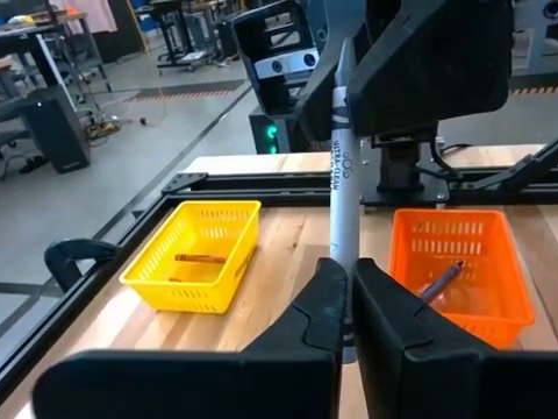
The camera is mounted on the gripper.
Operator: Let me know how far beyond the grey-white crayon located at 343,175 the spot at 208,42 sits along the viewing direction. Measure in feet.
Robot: 18.6
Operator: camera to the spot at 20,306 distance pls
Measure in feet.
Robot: 6.2
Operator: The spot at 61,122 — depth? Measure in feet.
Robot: 10.2
